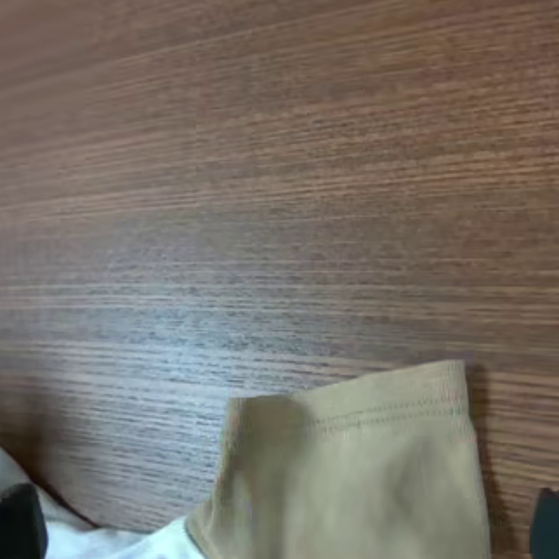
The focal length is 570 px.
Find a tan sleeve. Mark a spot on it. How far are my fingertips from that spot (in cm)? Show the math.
Where the fingertips would meet: at (300, 515), depth ≈ 9.5 cm
Tan sleeve: at (339, 525), depth ≈ 15.9 cm
Forward = object depth - fingertip depth = 15.9 - 9.5 = 6.4 cm
Right of the fingertips ≈ 1.1 cm
Down from the fingertips ≈ 2.6 cm
Distance = √(forward² + right² + down²) = √(6.4² + 1.1² + 2.6²) = 7.0 cm
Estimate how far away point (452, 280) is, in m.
0.164
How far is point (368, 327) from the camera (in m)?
0.171
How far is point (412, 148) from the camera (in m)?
0.181
